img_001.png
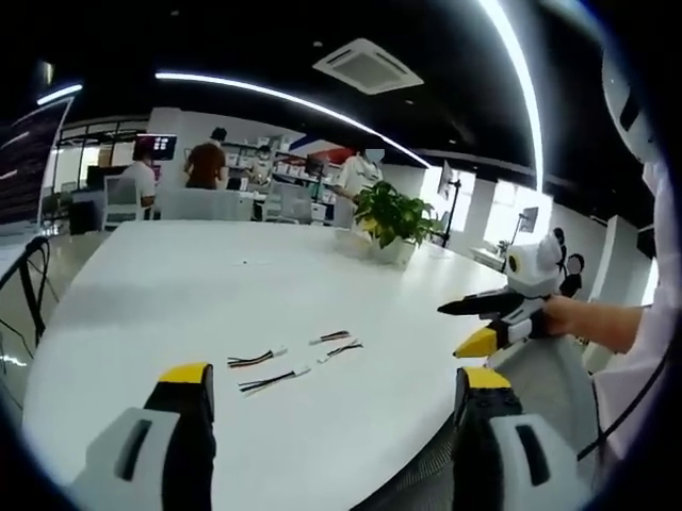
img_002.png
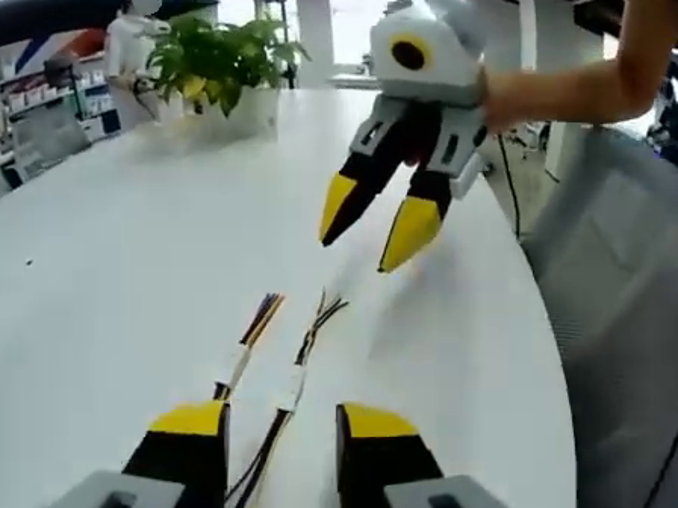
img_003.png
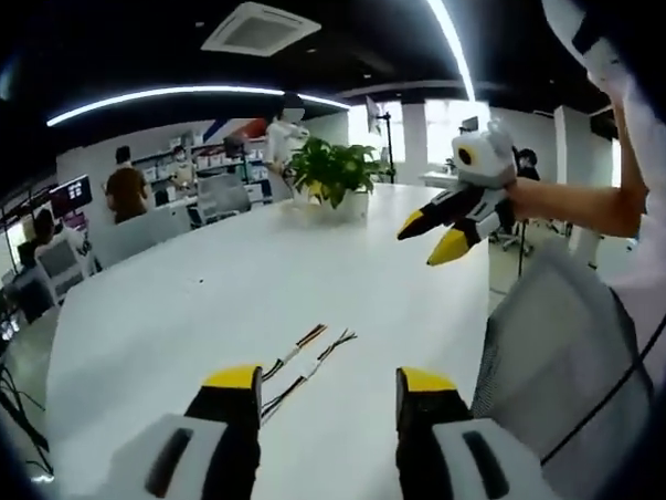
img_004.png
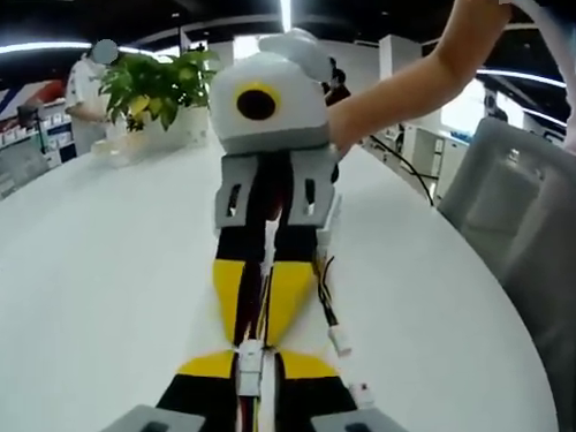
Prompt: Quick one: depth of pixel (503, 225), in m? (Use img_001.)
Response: Approximately 4.392m.

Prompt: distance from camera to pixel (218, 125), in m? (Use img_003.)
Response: Approximately 4.626m.

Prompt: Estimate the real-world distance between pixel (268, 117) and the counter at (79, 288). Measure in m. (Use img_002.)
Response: Approximately 0.579m.

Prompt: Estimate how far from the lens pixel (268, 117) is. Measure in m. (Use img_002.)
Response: Approximately 0.689m.

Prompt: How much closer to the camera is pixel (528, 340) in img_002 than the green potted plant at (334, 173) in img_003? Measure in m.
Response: 0.568m.

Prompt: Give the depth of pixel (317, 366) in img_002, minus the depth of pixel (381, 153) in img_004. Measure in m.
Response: -4.069m.

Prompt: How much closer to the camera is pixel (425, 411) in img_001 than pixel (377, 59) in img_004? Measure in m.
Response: 4.297m.

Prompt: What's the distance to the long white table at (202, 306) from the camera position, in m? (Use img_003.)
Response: Approximately 0.413m.

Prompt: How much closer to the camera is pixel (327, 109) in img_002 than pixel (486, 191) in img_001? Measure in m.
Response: 3.610m.

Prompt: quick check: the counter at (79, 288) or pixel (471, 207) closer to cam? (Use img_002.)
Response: The counter at (79, 288).

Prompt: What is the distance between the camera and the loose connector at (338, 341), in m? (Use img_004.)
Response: Approximately 0.128m.

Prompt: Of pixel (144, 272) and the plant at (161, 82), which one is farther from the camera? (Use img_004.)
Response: The plant at (161, 82).

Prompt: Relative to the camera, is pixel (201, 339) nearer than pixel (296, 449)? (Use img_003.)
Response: No.

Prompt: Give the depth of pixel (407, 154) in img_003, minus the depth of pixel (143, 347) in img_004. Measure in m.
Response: 5.140m.

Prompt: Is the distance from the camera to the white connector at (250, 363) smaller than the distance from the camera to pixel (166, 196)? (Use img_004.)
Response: Yes.

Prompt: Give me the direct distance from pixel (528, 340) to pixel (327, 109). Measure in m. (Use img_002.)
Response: Approximately 1.027m.

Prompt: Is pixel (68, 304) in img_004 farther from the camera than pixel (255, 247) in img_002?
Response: No.

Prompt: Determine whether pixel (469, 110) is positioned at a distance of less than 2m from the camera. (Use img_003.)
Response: No.

